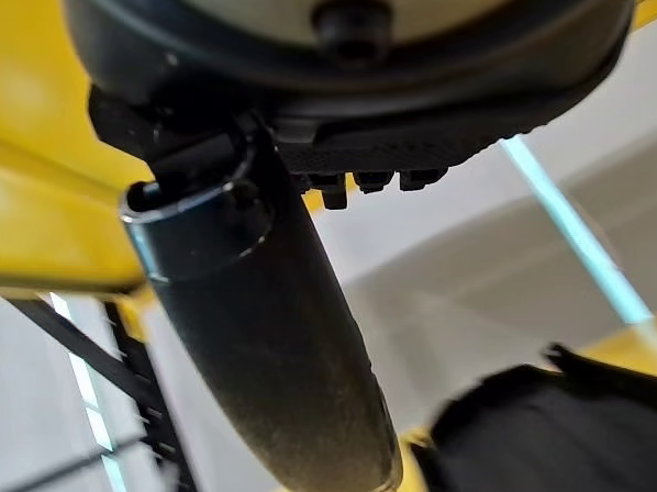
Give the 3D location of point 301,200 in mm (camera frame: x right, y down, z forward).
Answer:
(-5, -9, 65)

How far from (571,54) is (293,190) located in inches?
1.92

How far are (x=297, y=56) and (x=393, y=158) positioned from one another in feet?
0.10

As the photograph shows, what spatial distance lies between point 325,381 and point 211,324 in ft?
0.09

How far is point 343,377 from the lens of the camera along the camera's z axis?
0.239 ft

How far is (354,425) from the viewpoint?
79 mm

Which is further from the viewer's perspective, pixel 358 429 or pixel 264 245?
pixel 358 429

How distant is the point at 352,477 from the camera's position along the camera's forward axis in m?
0.09

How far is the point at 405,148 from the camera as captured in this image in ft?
0.22

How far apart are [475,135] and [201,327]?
6.3 cm

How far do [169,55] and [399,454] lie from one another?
113mm

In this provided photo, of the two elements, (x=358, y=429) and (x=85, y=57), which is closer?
(x=85, y=57)

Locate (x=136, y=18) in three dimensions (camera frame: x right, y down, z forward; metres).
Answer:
(-0.025, -0.030, 0.045)

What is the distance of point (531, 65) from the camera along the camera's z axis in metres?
0.05

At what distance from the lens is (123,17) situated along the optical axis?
0.04m

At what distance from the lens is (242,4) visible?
1.74 inches

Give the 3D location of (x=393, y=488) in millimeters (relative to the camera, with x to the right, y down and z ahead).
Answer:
(20, 75, 99)

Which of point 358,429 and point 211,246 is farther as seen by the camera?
point 358,429

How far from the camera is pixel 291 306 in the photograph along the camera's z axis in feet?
0.21

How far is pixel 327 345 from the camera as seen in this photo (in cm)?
6.9
